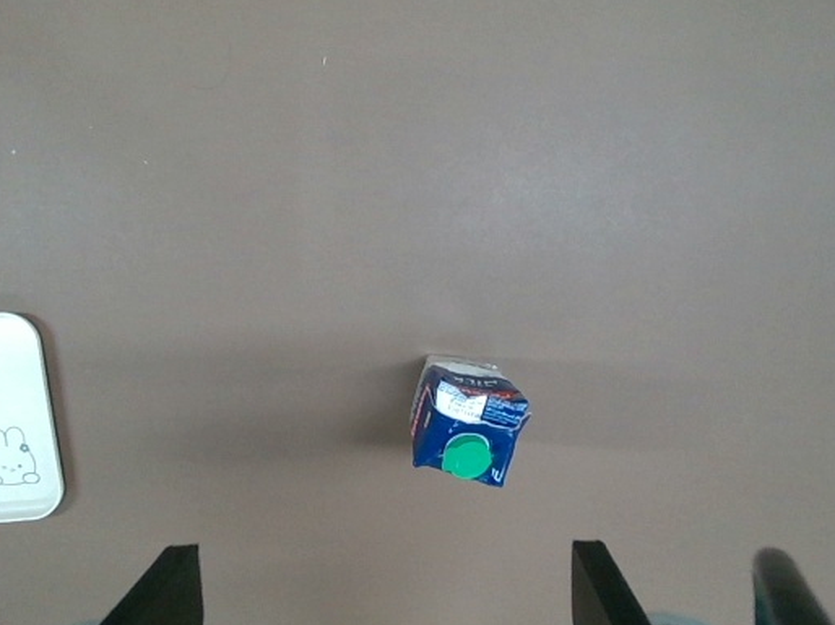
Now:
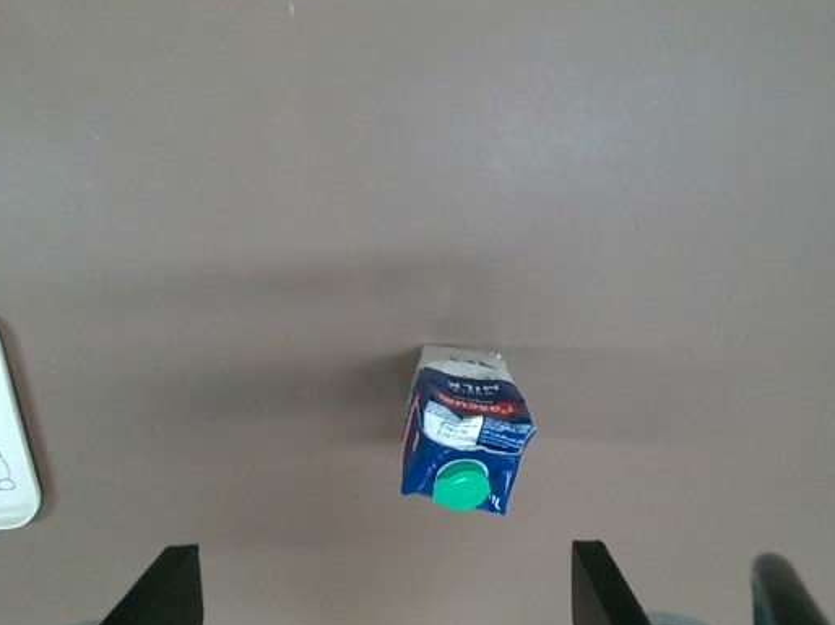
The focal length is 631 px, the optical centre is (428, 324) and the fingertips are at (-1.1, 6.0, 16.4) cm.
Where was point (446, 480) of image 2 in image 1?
[454, 449]
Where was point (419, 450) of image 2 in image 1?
[431, 426]
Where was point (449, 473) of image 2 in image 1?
[456, 443]
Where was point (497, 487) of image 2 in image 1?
[497, 460]
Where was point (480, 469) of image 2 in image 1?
[482, 442]
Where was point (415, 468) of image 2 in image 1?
[425, 443]
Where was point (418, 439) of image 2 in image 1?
[429, 416]
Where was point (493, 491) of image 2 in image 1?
[493, 463]
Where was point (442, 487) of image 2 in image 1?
[450, 457]
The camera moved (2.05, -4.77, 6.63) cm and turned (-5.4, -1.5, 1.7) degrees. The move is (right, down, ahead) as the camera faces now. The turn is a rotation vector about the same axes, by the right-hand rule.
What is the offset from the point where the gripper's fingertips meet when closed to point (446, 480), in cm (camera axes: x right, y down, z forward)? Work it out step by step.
Same point in image 1: (454, 449)
Lens distortion: small
Corrected for the turn = (454, 449) rotated by (5.4, 1.5, -1.7) degrees = (473, 387)
Shift in y = 387 − 480 = -93 px
Pixels from centre = 387 − 324 = 63 px
Depth = (focal length × move down − pixels from centre × move ahead) ÷ shift = (631 × (-4.77) − 63 × 6.63) ÷ (-93) = (-3009.87 − 417.69) ÷ (-93) = -3427.56 ÷ (-93) = 36.9 cm
Right of the camera = (x − centre x) × depth ÷ focal length = (446 − 428) × 36.9 ÷ 631 = 1.1 cm
Down from the camera = (y − centre y) × depth ÷ focal length = (480 − 324) × 36.9 ÷ 631 = 9.1 cm
Offset = (right, down, depth) − fingertips = (1.1, 9.1, 36.9) − (-1.1, 6.0, 16.4) = (2.2, 3.1, 20.5) cm
Would closing now pinch that exact spot? no
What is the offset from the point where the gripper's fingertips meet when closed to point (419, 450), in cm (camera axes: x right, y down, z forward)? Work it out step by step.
Same point in image 1: (431, 426)
Lens distortion: small
Corrected for the turn = (431, 426) rotated by (5.4, 1.5, -1.7) degrees = (450, 365)
Shift in y = 365 − 450 = -85 px
Pixels from centre = 365 − 324 = 41 px
Depth = (focal length × move down − pixels from centre × move ahead) ÷ shift = (631 × (-4.77) − 41 × 6.63) ÷ (-85) = (-3009.87 − 271.83) ÷ (-85) = -3281.7 ÷ (-85) = 38.6 cm
Right of the camera = (x − centre x) × depth ÷ focal length = (419 − 428) × 38.6 ÷ 631 = -0.6 cm
Down from the camera = (y − centre y) × depth ÷ focal length = (450 − 324) × 38.6 ÷ 631 = 7.7 cm
Offset = (right, down, depth) − fingertips = (-0.6, 7.7, 38.6) − (-1.1, 6.0, 16.4) = (0.5, 1.7, 22.2) cm
Would closing now pinch that exact spot? no
